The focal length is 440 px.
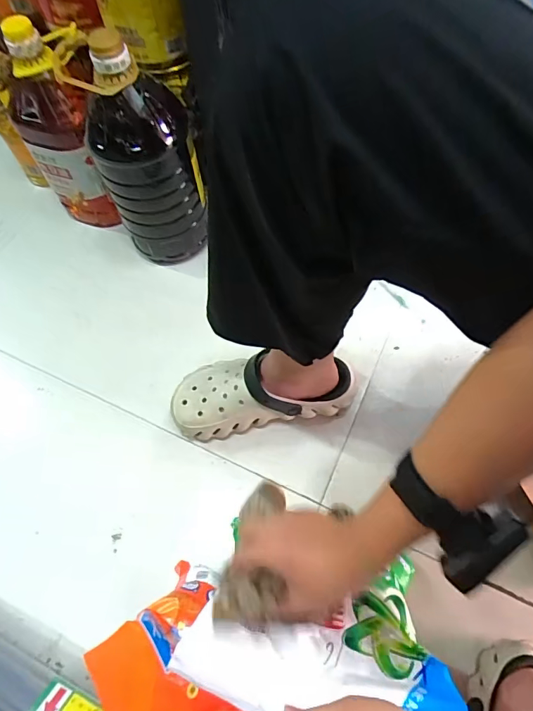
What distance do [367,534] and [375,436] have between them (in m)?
0.298

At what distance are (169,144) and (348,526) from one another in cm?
57.1

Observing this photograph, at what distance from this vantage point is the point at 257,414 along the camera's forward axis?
63.6 cm

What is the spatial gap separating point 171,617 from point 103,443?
28.9 cm

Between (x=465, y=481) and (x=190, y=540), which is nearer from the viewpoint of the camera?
(x=465, y=481)

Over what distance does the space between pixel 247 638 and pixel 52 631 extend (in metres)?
0.297

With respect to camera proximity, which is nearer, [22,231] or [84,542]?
[84,542]

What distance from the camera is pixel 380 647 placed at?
45.1 centimetres

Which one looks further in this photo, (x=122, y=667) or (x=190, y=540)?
(x=190, y=540)

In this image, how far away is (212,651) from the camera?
1.330 feet

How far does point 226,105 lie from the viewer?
25.5 cm

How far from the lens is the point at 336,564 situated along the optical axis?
0.377m

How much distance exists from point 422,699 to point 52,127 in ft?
2.858

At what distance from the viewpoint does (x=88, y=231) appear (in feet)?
2.891

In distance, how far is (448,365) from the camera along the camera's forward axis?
0.702m

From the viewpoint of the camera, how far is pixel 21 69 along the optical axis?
650 mm

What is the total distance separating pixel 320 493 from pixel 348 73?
543mm

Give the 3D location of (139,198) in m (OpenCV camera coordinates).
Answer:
(-0.196, -0.242, 0.675)

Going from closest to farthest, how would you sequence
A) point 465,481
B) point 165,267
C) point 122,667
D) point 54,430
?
1. point 465,481
2. point 122,667
3. point 54,430
4. point 165,267

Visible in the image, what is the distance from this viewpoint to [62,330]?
0.770 m

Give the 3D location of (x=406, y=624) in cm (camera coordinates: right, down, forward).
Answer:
(15.0, 28.8, 46.8)

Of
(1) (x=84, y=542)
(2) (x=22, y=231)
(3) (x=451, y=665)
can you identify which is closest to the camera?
(3) (x=451, y=665)

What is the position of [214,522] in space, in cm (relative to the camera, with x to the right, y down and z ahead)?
(-7.5, 23.8, 62.3)
